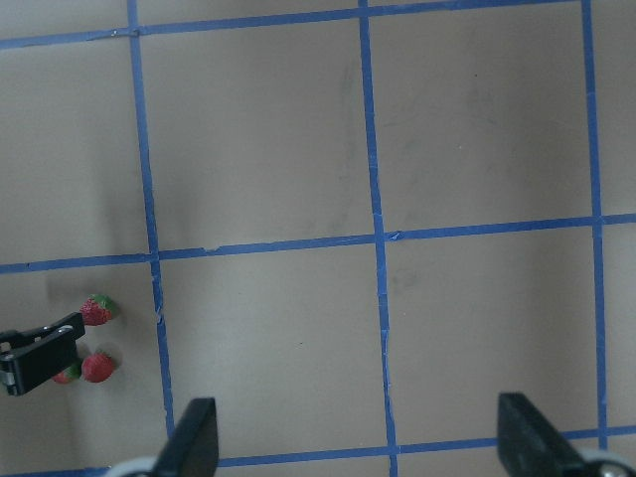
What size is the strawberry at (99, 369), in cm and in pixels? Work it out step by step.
True size: about 2.9 cm
Edge pixels: (87, 358), (107, 377)
Size in the image = sqrt((107 - 87)^2 + (377 - 358)^2) = 28 px
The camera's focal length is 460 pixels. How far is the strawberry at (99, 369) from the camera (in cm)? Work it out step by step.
Distance = focal length * true size / size in the image = 460 * 2.9 / 28 = 47.6 cm
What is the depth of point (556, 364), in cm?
51.0
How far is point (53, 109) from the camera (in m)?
0.487
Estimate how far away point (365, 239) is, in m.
0.499
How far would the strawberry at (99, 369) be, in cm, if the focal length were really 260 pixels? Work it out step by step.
Distance = focal length * true size / size in the image = 260 * 2.9 / 28 = 26.9 cm
